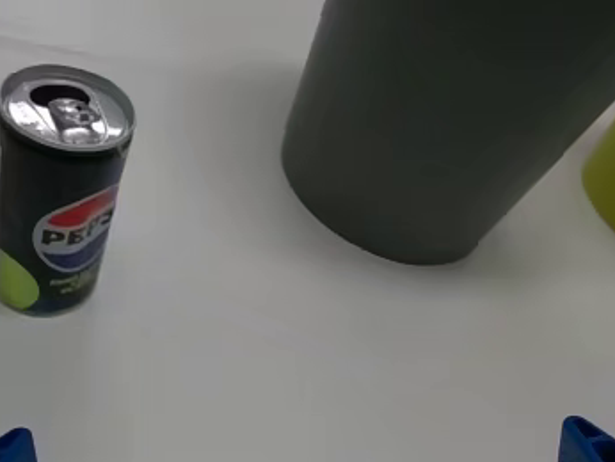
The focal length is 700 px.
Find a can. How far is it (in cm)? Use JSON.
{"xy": [59, 155], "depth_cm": 26.0}
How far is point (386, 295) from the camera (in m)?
0.421
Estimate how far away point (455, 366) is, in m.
0.402
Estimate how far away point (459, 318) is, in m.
0.432
